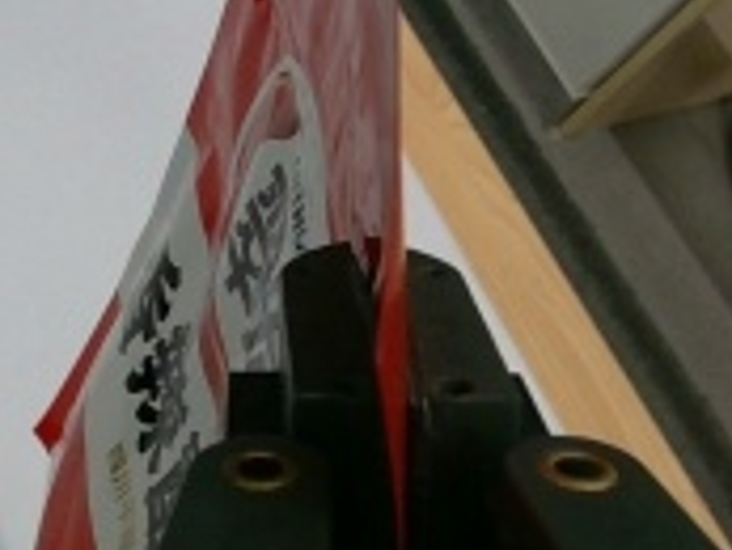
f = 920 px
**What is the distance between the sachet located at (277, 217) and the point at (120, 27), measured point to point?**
36 centimetres

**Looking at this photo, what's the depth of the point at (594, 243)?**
157 centimetres

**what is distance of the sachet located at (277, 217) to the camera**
14 centimetres

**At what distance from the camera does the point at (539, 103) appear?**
166 centimetres

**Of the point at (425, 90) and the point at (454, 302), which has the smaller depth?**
The point at (454, 302)

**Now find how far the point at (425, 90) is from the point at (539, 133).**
110 centimetres

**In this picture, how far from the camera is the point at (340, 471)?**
8 centimetres

